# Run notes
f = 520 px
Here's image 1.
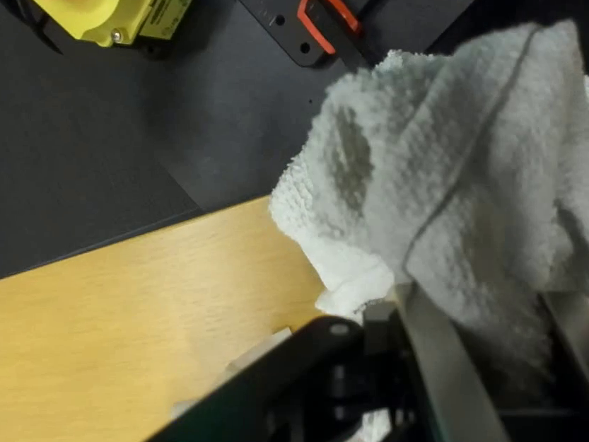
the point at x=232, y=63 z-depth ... 38.2 centimetres
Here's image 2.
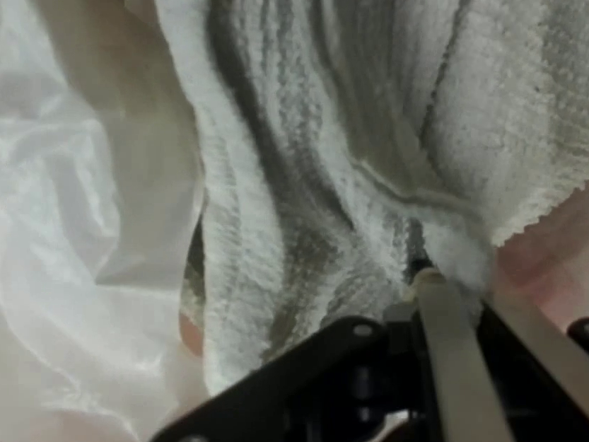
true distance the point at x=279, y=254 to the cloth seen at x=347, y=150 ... 3.6 centimetres
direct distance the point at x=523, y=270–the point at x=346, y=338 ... 14.0 centimetres
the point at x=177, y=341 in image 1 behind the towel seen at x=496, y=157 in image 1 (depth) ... 29.9 centimetres
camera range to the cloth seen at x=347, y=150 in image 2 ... 13.1 centimetres
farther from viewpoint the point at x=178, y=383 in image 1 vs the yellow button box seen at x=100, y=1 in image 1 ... the point at x=178, y=383 in image 1
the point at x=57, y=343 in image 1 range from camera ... 47.1 centimetres
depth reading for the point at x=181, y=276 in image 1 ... 39.8 centimetres
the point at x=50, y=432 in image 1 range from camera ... 50.4 centimetres
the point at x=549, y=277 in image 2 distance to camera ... 22.0 centimetres
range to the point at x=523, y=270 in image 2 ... 22.1 centimetres
